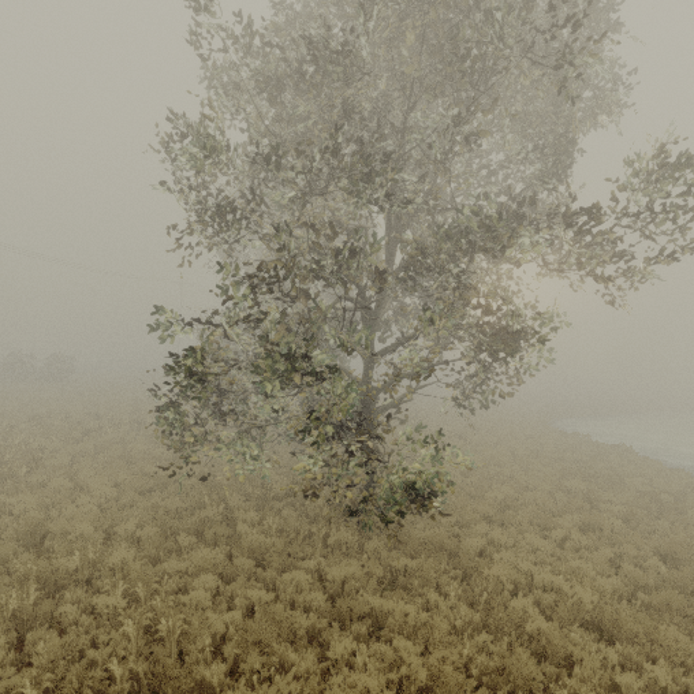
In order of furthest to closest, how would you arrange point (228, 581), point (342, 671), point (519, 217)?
1. point (519, 217)
2. point (228, 581)
3. point (342, 671)

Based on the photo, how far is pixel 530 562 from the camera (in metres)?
9.19

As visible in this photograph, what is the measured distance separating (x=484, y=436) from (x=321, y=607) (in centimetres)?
1939

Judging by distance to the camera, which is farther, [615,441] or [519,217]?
[615,441]

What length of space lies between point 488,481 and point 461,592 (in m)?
8.33

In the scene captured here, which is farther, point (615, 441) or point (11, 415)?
point (615, 441)

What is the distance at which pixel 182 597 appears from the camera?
274 inches

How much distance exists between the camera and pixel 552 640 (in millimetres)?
6566

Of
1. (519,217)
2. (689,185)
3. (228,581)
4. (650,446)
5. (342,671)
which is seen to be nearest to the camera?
(342,671)

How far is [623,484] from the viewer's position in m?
16.7

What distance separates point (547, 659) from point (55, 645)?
23.9ft

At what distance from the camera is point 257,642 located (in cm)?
608

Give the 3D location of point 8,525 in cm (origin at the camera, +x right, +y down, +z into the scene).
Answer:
(-777, 413, 968)

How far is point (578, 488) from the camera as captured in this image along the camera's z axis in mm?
15034

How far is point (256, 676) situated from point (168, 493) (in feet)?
25.7

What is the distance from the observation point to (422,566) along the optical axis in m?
8.76

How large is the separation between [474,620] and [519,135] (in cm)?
1062

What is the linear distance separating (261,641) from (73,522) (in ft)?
18.8

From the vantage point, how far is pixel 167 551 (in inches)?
359

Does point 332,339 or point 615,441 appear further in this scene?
point 615,441

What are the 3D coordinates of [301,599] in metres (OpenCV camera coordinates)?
(-0.81, 4.48, 7.37)

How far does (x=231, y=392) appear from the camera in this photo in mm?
11314
